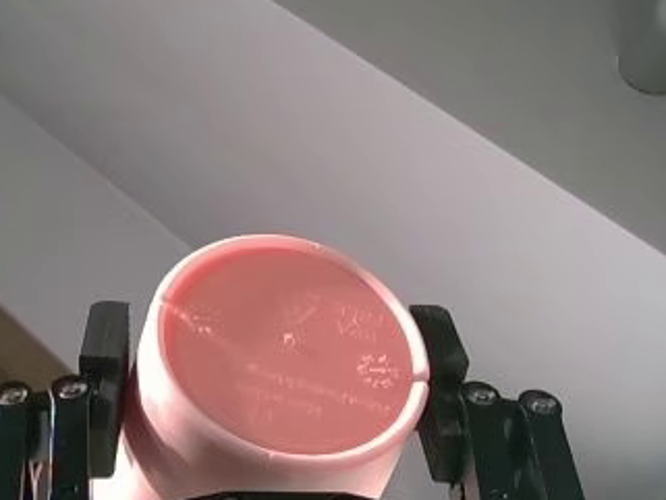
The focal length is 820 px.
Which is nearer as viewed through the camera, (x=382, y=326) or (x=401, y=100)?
(x=382, y=326)

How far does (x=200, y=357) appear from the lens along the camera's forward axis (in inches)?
5.93

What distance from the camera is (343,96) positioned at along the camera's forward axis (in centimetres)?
69.8

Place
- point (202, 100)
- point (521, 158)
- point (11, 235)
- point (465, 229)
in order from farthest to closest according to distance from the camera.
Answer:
1. point (11, 235)
2. point (202, 100)
3. point (465, 229)
4. point (521, 158)

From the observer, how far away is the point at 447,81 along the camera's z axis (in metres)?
0.649

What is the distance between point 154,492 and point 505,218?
0.548 m

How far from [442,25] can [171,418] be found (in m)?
0.587

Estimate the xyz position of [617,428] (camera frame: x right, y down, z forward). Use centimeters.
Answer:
(25.3, 16.1, 78.6)

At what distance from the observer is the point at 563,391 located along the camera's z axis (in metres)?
0.796

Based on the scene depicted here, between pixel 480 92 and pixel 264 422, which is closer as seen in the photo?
pixel 264 422

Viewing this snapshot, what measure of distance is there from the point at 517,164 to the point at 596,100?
9.3 cm

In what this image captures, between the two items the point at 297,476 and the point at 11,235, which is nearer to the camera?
the point at 297,476

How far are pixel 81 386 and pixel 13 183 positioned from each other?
1.086m

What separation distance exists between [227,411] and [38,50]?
988mm

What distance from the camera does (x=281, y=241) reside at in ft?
0.569

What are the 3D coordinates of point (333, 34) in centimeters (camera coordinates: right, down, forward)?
(-0.1, -17.4, 66.1)

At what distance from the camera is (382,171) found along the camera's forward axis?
0.738 m

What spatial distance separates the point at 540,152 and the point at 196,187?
0.496 m

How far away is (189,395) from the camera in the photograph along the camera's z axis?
145 millimetres

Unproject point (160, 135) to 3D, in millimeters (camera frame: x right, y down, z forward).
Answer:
(-208, -138, 966)

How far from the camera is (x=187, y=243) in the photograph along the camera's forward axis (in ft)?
3.770

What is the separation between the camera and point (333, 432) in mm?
147

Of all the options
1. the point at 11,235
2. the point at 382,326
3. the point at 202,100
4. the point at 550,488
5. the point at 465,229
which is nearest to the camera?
the point at 550,488
